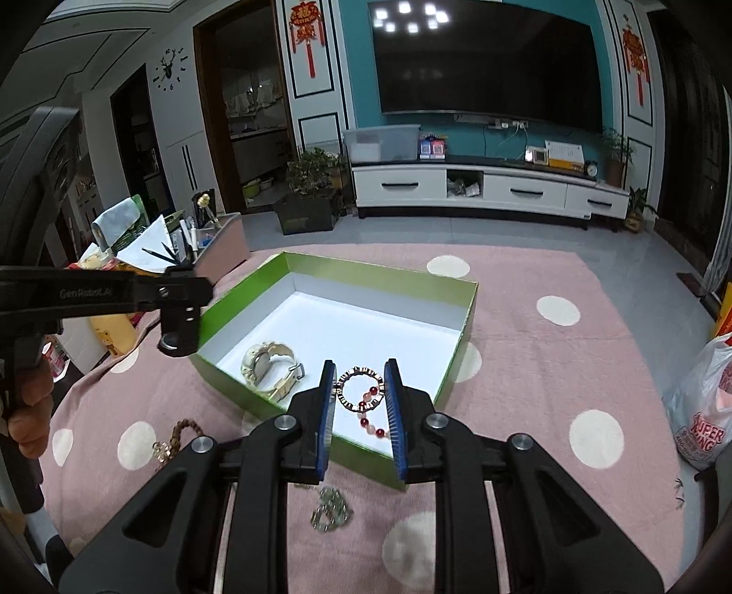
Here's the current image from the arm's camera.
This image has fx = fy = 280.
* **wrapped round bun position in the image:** Not found
* **pink cloth position in the image:** (549,365)
* **the pale gold watch depth estimate (m):** 0.308
